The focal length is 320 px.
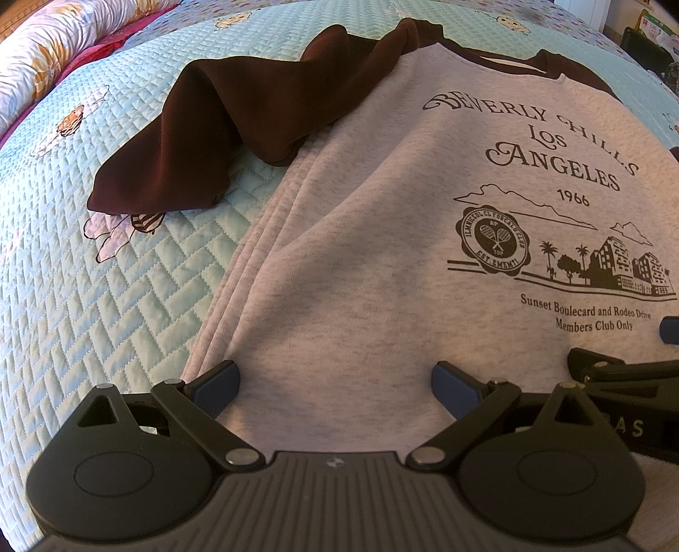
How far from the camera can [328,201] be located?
0.170m

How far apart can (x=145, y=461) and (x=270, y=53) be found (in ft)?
1.415

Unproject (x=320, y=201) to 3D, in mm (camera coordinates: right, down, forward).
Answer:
(-8, -47, 170)

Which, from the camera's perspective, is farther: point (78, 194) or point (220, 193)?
point (78, 194)

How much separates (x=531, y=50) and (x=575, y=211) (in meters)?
0.387

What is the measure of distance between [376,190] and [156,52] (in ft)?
2.006

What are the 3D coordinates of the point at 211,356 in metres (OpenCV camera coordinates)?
(-0.059, 0.033, 0.140)

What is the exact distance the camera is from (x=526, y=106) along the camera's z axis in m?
0.223

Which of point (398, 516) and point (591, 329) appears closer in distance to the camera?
point (398, 516)

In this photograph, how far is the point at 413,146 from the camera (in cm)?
17.6

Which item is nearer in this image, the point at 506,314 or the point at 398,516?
the point at 398,516

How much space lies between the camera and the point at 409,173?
0.167 metres

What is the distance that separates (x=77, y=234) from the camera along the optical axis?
0.210 metres

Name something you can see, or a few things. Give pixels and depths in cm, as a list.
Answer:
- bed (106,276): 18.2 cm
- quilt (85,276): 18.5 cm

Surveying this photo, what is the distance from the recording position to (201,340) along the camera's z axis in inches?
5.84

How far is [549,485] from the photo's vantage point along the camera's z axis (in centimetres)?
4.1

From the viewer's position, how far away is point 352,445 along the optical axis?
5.02 inches

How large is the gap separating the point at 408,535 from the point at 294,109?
19.7 centimetres
